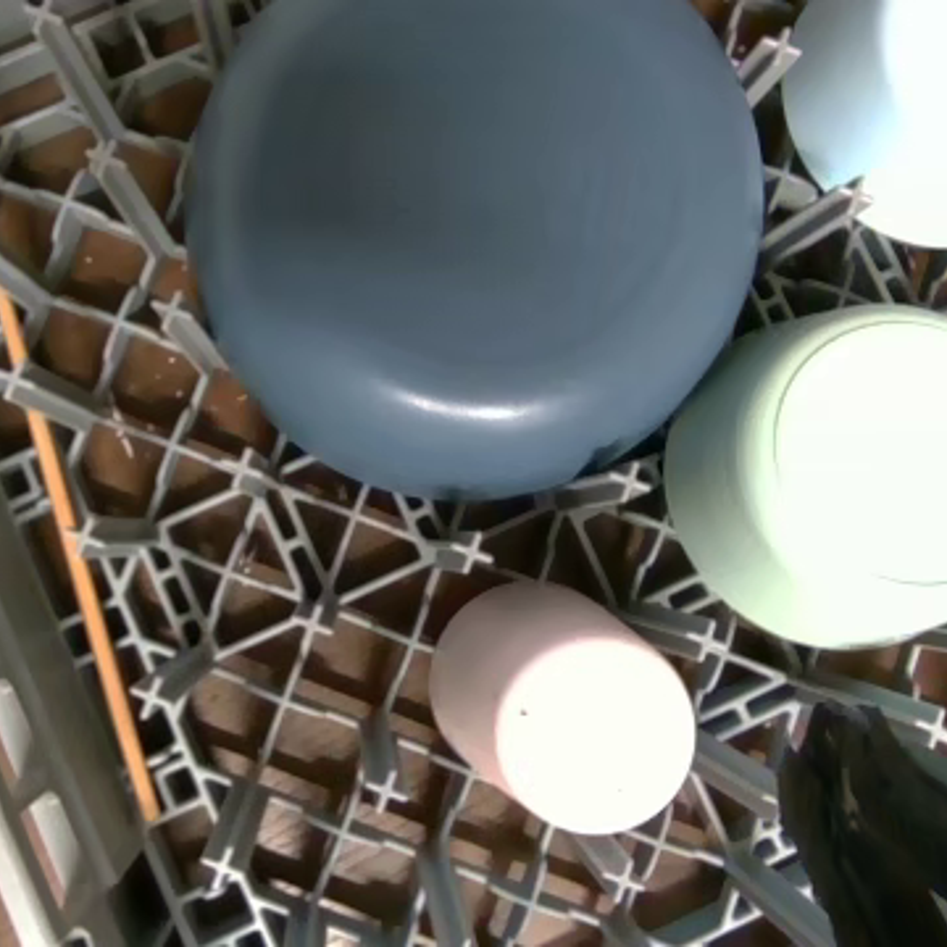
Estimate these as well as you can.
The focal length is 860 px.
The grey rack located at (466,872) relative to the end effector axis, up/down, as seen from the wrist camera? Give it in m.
down by 0.210
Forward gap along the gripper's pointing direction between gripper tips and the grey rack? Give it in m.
0.166
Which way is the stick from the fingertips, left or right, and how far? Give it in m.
left by 0.117
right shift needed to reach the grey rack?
Yes
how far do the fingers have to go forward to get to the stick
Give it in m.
0.221
